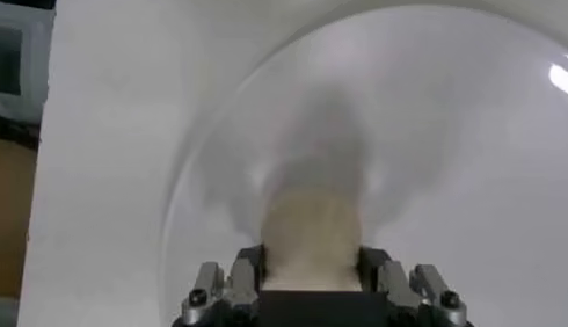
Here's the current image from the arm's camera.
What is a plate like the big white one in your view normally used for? It is normally used for serving or holding food.
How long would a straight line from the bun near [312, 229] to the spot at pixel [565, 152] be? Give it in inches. approximately 6.8 inches
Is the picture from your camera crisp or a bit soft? It is a bit soft and blurry, with little fine detail showing.
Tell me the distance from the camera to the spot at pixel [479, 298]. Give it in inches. approximately 9.7 inches
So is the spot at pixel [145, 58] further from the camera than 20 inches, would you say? no
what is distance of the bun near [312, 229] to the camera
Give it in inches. approximately 9.0 inches
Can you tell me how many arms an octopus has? An octopus has eight arms.
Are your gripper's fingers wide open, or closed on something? Closed on a pale, rounded object.
